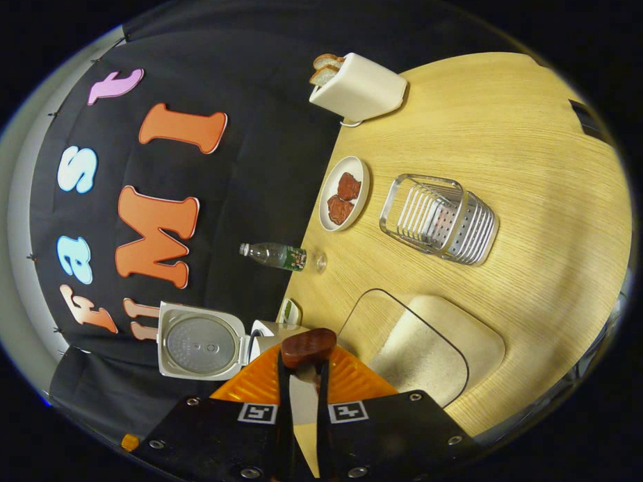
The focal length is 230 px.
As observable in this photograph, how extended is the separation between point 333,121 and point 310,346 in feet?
2.56

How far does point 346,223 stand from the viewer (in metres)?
0.49

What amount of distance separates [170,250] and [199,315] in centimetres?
33.0

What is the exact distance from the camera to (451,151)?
275mm

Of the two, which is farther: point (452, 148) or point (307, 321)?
point (307, 321)

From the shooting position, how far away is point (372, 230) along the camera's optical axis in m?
0.44

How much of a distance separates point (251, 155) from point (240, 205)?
0.18m

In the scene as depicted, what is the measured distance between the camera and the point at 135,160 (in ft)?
1.58

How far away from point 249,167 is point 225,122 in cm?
19.1

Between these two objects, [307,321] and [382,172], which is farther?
[307,321]

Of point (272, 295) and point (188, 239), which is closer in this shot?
point (188, 239)

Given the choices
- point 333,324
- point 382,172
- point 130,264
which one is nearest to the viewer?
point 382,172

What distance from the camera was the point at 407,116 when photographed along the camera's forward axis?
1.208 ft

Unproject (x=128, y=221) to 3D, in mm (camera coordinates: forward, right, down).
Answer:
(528, -638, -78)

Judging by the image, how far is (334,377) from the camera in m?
0.09

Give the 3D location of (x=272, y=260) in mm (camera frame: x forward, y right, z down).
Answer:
(507, -113, 51)

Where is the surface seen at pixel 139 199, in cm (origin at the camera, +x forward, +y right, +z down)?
(52.6, -58.2, -15.9)

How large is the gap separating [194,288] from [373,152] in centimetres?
76.3

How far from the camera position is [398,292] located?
33.9 cm

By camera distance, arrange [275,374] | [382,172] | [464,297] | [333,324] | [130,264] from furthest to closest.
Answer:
1. [130,264]
2. [333,324]
3. [382,172]
4. [464,297]
5. [275,374]

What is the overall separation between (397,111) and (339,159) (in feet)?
0.91

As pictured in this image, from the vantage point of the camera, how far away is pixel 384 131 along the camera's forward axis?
444mm

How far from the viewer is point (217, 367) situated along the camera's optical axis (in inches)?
16.86
